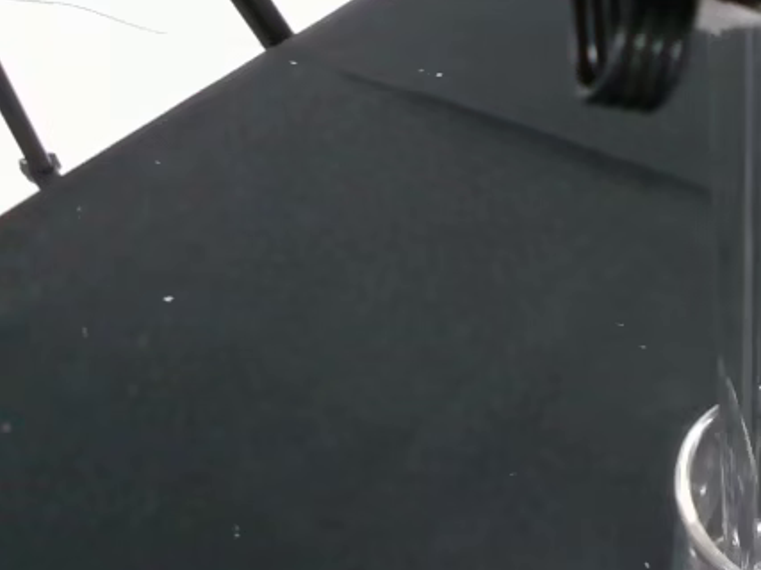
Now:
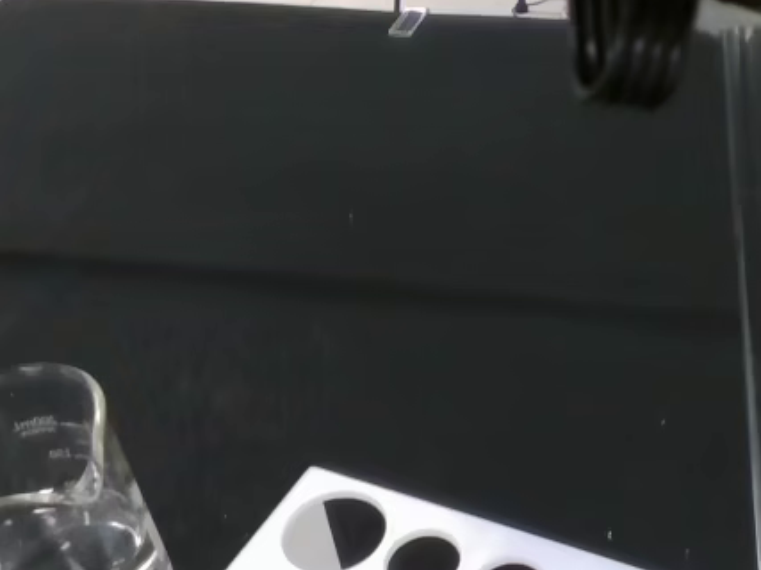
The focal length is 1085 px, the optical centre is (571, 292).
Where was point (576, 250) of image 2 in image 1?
out of view
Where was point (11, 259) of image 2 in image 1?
[628, 184]
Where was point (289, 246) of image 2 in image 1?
out of view
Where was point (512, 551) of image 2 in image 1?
out of view
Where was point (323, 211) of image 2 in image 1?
out of view
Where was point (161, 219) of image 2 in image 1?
out of view
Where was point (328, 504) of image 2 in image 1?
out of view
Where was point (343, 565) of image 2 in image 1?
out of view
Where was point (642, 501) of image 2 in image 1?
out of view
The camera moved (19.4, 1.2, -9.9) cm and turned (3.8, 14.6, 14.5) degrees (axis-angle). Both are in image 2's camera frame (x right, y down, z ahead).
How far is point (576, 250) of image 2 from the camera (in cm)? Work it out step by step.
Same point in image 1: out of view, so can't triangulate
Depth ≈ 59.1 cm
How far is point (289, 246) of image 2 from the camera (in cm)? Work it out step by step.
Same point in image 1: out of view, so can't triangulate
Depth ≈ 60.0 cm
